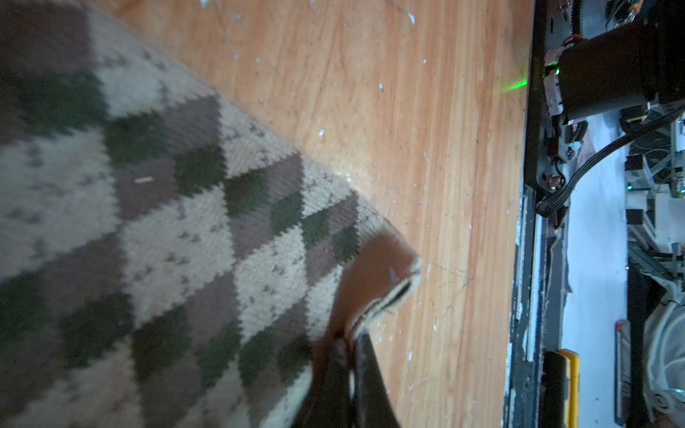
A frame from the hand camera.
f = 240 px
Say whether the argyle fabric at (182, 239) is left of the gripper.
yes
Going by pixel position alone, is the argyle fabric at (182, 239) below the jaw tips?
no
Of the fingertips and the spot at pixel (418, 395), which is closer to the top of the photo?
the fingertips
